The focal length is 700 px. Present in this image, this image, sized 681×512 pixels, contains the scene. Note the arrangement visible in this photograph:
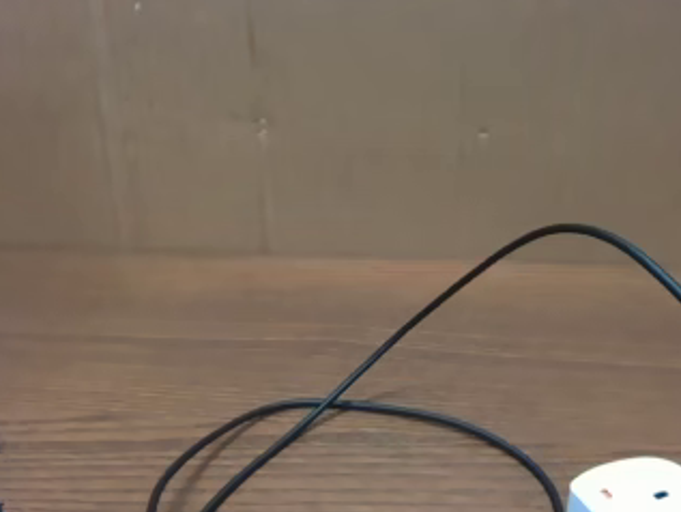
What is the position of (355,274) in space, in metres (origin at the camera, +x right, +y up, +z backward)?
(0.014, -0.016, -0.611)

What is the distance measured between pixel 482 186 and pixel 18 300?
403 millimetres

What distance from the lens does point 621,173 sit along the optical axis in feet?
1.888

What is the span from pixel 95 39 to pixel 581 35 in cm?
40.5

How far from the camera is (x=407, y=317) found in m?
0.532

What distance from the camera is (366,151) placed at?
1.993ft

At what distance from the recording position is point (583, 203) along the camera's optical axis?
1.937ft

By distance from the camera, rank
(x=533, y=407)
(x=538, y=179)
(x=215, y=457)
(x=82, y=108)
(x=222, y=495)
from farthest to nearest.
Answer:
1. (x=82, y=108)
2. (x=538, y=179)
3. (x=533, y=407)
4. (x=215, y=457)
5. (x=222, y=495)

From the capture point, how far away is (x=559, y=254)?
60.9cm

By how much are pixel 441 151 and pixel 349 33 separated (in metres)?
0.123

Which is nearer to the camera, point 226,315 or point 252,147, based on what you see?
point 226,315

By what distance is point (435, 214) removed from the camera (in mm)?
617

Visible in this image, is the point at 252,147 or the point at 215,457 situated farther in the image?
the point at 252,147

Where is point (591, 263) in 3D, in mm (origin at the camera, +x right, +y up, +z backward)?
(222, -7, -606)

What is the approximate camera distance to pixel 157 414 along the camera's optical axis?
43.2 cm

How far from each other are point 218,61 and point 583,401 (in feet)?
1.315

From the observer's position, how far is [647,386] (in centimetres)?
43.7

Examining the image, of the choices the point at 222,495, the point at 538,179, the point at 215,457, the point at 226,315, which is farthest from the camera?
the point at 538,179

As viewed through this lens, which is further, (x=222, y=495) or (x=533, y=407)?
(x=533, y=407)

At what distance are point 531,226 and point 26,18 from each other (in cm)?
47.3

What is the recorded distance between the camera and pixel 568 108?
0.564m

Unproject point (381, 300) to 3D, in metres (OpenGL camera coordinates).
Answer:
(0.033, -0.036, -0.561)

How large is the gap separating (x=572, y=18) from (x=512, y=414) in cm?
31.5
